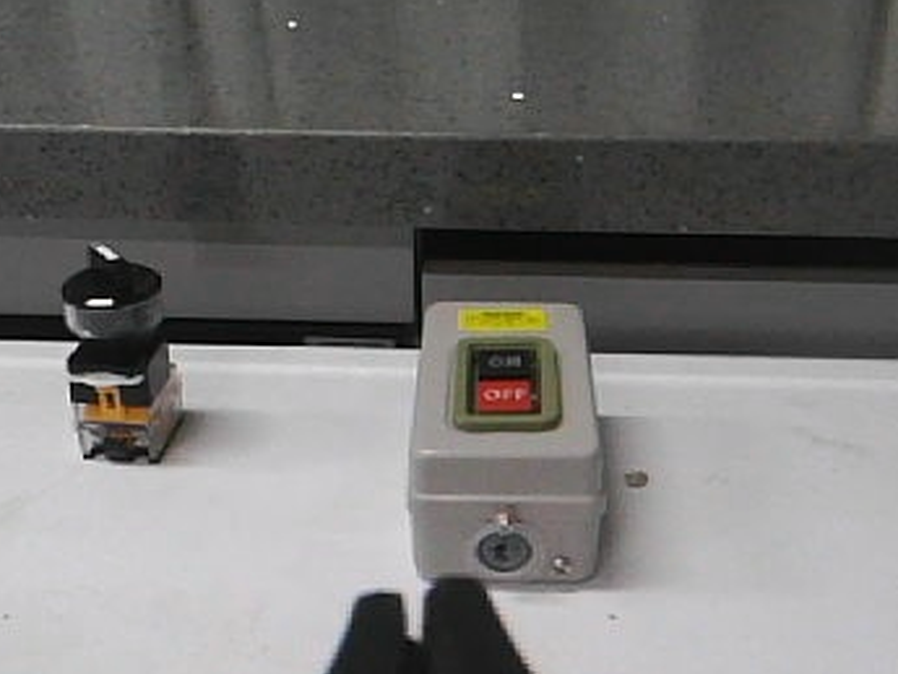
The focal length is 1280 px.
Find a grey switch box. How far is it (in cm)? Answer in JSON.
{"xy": [506, 441], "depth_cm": 38.3}
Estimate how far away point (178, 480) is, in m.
0.46
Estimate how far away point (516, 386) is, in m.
0.41
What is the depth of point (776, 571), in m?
0.41
